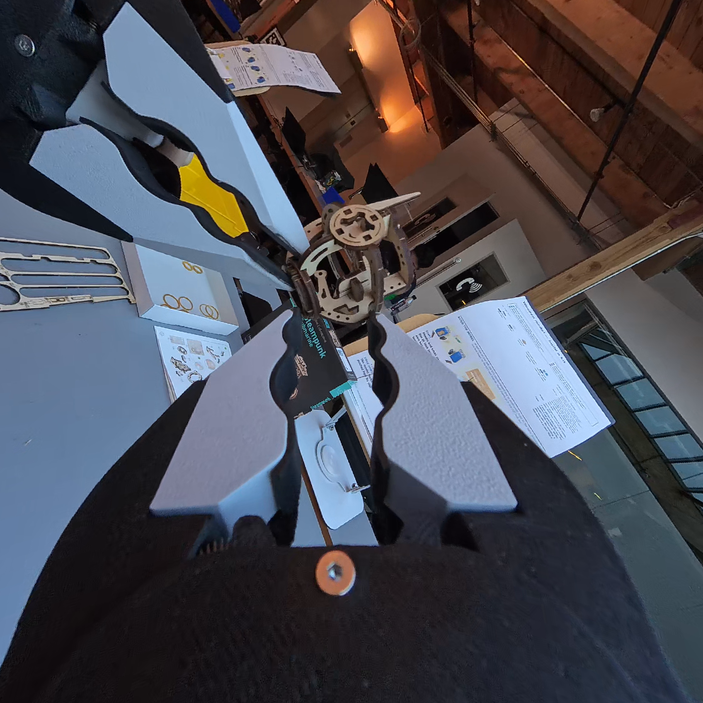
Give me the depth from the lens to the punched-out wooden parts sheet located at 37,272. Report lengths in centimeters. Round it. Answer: Close to 36 centimeters.
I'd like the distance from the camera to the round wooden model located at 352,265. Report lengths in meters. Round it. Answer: Roughly 0.14 meters from the viewpoint.
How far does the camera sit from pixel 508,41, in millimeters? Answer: That's 4164 millimeters.
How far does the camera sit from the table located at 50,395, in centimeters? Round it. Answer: It's about 32 centimeters away.
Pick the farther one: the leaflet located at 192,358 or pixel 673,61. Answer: Looks like pixel 673,61.
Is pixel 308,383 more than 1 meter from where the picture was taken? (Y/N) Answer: N
